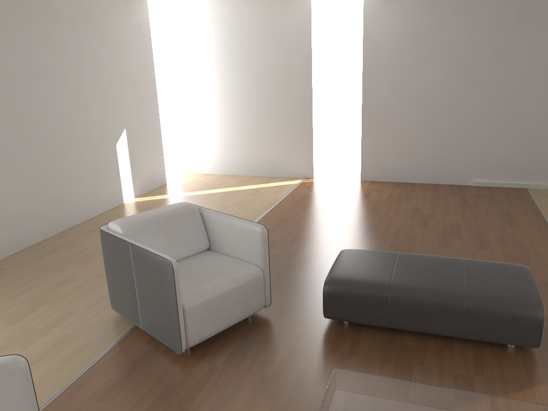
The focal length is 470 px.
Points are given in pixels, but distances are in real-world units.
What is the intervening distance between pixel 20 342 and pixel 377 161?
16.4ft

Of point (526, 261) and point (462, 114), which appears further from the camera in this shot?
point (462, 114)

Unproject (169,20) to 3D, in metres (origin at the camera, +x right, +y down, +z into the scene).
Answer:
(-1.57, -2.79, 7.14)

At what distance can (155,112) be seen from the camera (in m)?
6.76

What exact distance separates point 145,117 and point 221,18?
184 cm

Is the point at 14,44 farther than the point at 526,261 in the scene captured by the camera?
Yes

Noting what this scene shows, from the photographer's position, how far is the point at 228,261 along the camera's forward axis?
3.29 metres

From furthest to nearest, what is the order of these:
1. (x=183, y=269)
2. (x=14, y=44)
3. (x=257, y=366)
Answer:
(x=14, y=44) → (x=183, y=269) → (x=257, y=366)

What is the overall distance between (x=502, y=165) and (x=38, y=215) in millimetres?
5608

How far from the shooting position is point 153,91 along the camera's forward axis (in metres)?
6.68

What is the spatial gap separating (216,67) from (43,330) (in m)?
4.91

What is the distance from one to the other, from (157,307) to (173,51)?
17.7 feet

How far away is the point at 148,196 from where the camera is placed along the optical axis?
649cm

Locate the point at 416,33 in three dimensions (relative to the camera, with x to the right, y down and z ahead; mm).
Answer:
(1830, -2207, 6089)

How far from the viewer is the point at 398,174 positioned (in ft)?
21.9

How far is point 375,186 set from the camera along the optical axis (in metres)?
6.53

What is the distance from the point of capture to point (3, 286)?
3.93 m

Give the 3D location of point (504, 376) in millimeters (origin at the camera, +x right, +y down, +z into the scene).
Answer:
(1262, 935, 2595)

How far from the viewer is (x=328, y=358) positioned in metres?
2.81

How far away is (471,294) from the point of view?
2807 millimetres

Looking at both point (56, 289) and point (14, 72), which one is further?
point (14, 72)

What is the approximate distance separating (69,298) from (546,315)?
11.3 ft

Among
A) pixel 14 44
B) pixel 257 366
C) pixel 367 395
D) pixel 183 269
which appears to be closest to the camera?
pixel 367 395
